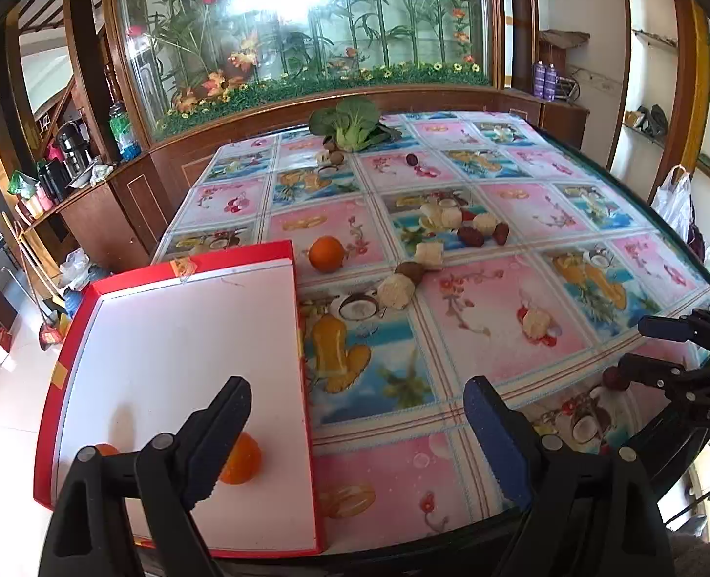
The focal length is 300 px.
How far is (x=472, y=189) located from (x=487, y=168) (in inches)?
3.64

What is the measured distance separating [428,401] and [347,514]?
91mm

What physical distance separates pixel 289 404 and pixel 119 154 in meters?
1.543

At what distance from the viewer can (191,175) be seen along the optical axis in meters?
1.231

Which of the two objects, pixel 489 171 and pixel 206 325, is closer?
pixel 206 325

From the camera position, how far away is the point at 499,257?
0.925 feet

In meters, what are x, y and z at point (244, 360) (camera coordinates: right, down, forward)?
(-0.085, 0.055, 0.217)

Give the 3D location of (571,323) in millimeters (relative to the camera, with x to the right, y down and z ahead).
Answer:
(191, 29, 214)

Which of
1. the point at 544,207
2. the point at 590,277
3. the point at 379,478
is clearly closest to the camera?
the point at 379,478

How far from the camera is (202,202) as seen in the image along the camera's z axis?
0.425 meters

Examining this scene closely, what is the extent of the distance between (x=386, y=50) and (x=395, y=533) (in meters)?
1.598

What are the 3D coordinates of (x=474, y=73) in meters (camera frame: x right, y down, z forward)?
(0.612, -1.114, 1.165)

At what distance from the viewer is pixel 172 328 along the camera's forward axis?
24.0cm

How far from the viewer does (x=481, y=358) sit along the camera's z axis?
0.206 metres

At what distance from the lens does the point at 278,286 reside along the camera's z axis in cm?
27.3

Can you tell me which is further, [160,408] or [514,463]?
[160,408]

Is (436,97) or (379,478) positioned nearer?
(379,478)

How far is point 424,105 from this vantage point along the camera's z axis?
123.3 centimetres

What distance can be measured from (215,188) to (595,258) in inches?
22.59

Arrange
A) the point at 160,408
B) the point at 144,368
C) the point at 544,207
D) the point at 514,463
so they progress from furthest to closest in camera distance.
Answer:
1. the point at 544,207
2. the point at 144,368
3. the point at 160,408
4. the point at 514,463

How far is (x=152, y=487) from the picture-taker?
0.150 ft

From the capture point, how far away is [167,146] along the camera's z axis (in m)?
1.090

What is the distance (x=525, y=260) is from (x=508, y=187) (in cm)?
16.8
